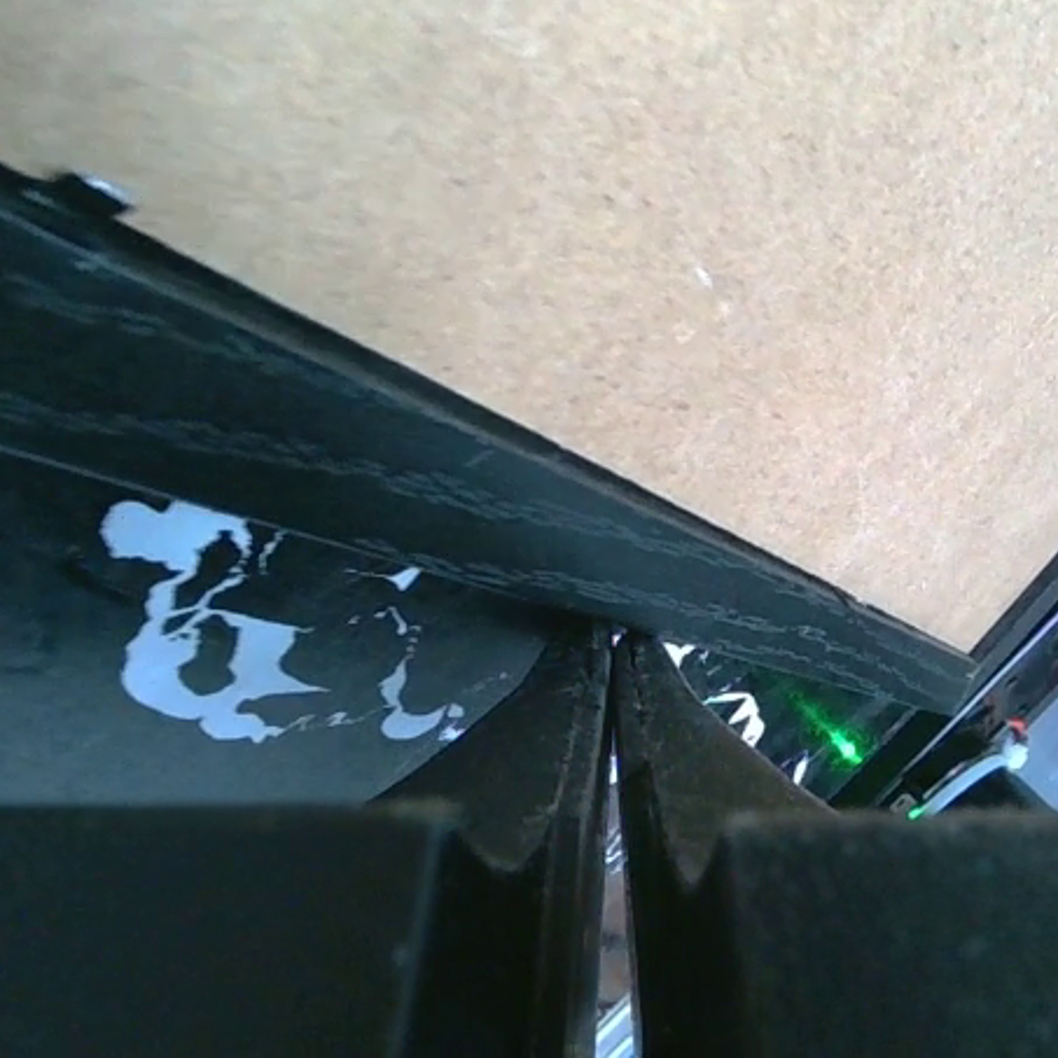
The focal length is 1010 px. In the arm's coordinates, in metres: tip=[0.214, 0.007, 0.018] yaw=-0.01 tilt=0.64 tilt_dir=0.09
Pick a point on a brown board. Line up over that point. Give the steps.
Brown board: pixel (839, 218)
Spot straight below the gripper: (609, 627)
Gap right in the picture ≈ 0.030 m
Gap up in the picture ≈ 0.059 m
Picture right, in the arm's axes = (cos(yaw), sin(yaw)) = (cos(-0.01), sin(-0.01)) = (1.000, -0.010)
Picture up, in the arm's axes = (-sin(yaw), cos(yaw)) = (0.010, 1.000)
Move = gap right × picture right + gap up × picture up = 0.030 × (1.000, -0.010) + 0.059 × (0.010, 1.000) = (0.031, 0.059) m
New position = tip + move = (0.214, 0.007) + (0.031, 0.059) = (0.245, 0.066) m
Distance to move = √(0.031² + 0.059²) = 0.067 m
Lined up already (within 0.02 m)? 0.067 ≥ 0.02, so no
